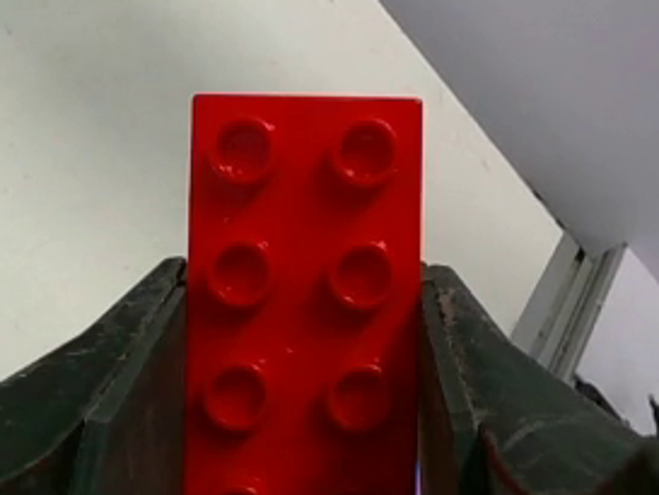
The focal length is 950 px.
- farther from camera: the long red brick @ 307,327 or point 131,1?
= point 131,1
- Tell me the distance from the viewpoint to point 537,20. (Unit: inches) Just the number.
= 28.4
- Is point 392,66 more than 15 inches from where the picture was taken?
= yes
